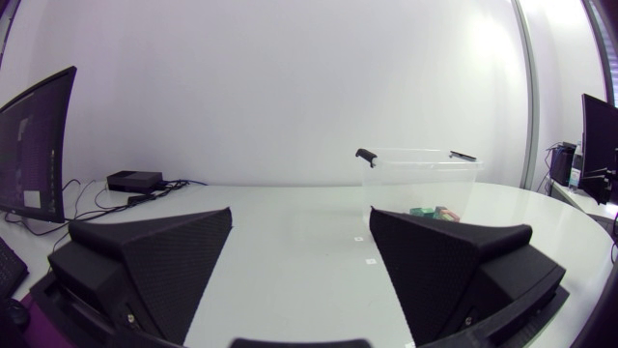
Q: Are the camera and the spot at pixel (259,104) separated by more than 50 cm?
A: yes
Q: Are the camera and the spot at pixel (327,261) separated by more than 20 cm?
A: yes
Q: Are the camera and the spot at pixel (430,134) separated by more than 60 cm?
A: yes
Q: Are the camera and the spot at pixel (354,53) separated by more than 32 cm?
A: yes
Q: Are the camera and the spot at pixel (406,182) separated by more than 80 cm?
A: no
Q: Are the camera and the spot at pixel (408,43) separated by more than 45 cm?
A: yes
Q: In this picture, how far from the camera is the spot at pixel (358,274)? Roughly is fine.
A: 32 cm
